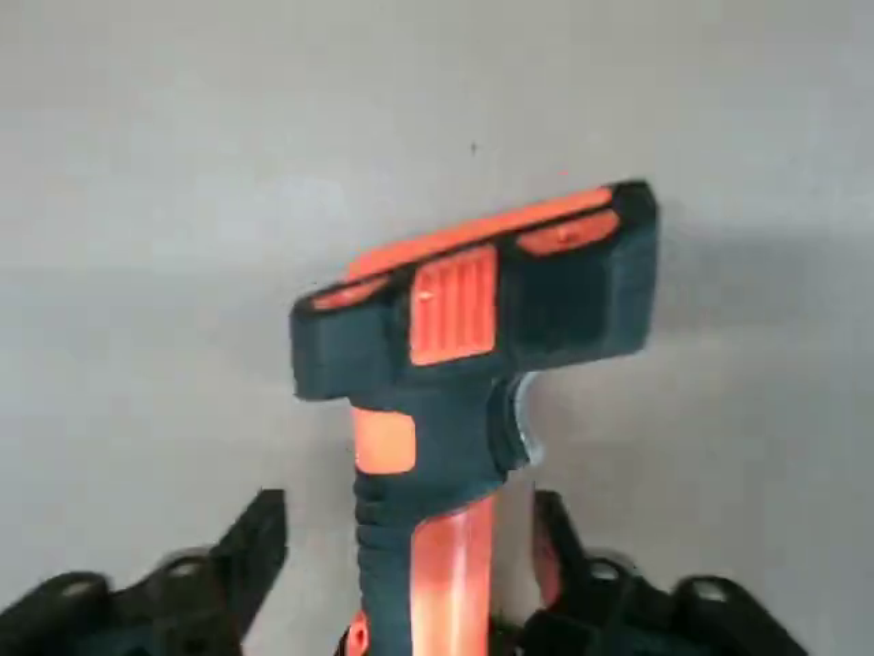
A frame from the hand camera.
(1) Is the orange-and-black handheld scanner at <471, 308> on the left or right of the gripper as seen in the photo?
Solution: For the orange-and-black handheld scanner at <471, 308>, it's right.
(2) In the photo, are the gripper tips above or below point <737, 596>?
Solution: In the photo, the gripper tips are above point <737, 596>.
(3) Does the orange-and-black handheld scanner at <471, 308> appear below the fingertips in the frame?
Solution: No.
